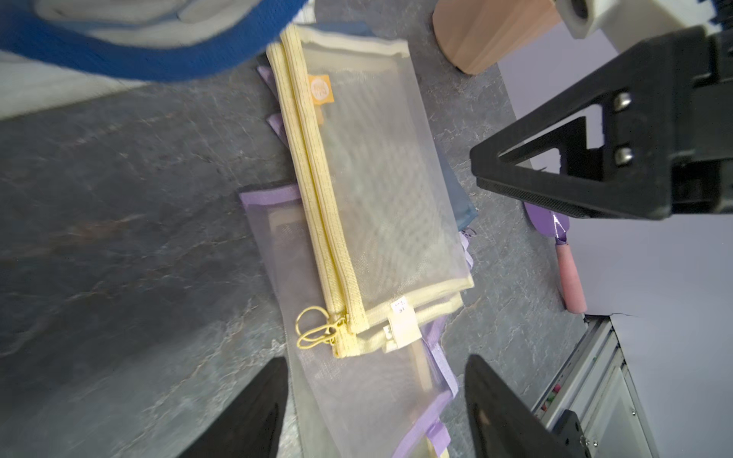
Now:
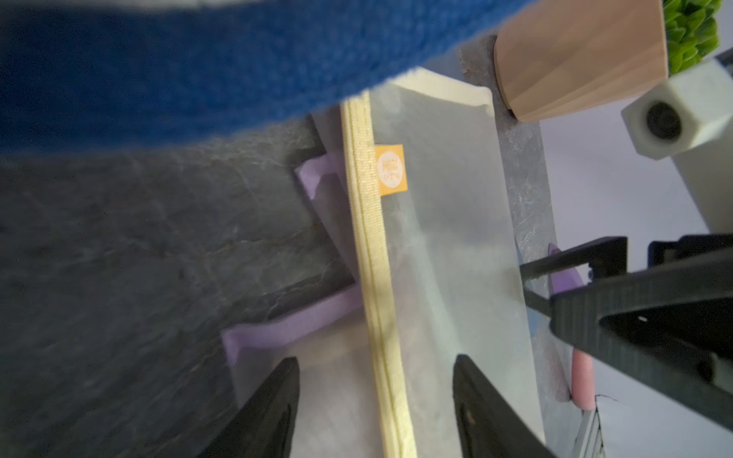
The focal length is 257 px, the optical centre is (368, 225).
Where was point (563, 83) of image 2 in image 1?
[483, 32]
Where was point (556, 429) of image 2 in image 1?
[543, 326]
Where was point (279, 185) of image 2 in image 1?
[263, 128]
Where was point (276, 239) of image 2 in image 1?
[264, 156]
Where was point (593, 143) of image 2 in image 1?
[551, 78]
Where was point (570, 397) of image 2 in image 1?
[564, 305]
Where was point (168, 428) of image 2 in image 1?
[221, 235]
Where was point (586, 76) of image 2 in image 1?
[496, 22]
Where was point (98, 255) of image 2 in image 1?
[183, 158]
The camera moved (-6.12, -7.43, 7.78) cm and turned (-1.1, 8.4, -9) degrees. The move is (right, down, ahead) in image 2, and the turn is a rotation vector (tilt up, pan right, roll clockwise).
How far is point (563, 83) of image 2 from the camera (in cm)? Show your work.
Same point in image 1: (483, 32)
Lens distortion: small, but non-square pixels can throw off triangulation
Depth: about 24.2 cm
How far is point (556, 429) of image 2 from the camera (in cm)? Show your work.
Same point in image 1: (543, 326)
Lens distortion: small, but non-square pixels can throw off triangulation
Depth: about 30.6 cm
